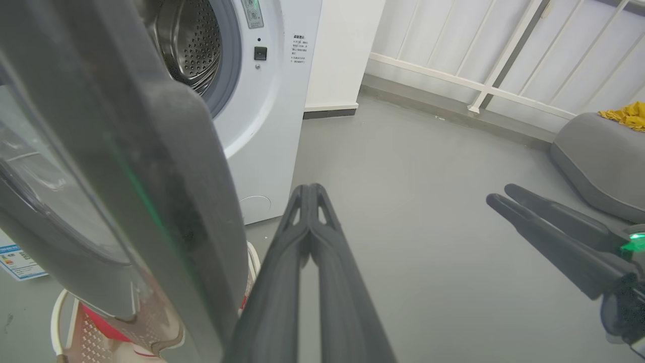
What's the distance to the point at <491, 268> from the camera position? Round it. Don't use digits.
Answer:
Seventy-six centimetres.
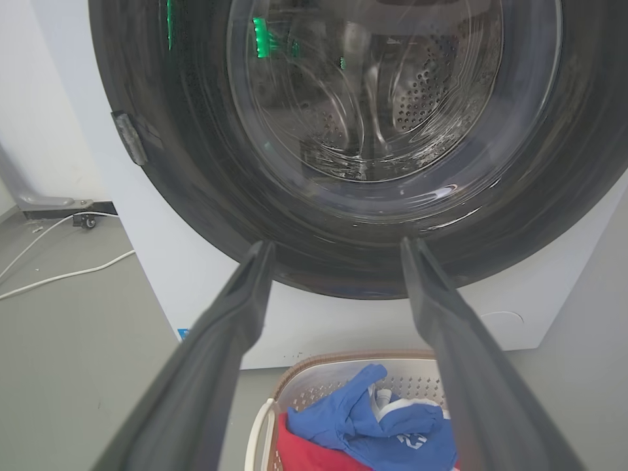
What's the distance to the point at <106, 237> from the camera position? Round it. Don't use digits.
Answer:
One hundred centimetres.
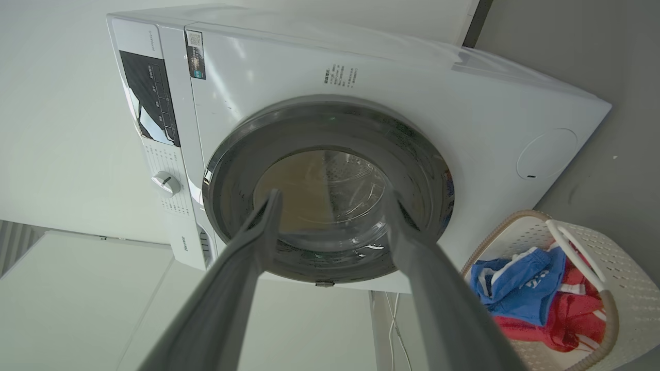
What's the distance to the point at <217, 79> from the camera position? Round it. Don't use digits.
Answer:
Thirty-eight centimetres.
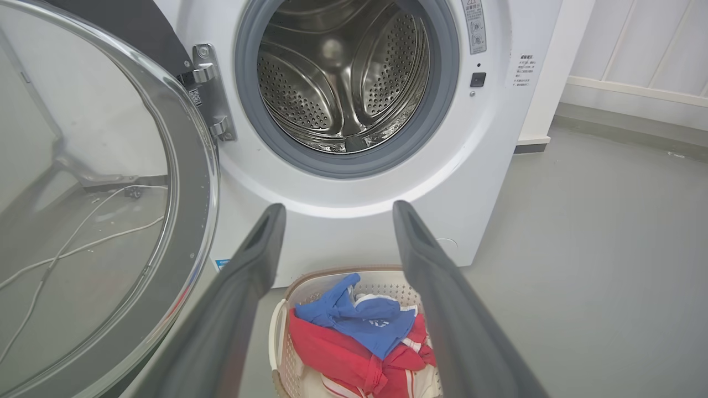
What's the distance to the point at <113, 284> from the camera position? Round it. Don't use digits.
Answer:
Twenty-six centimetres.
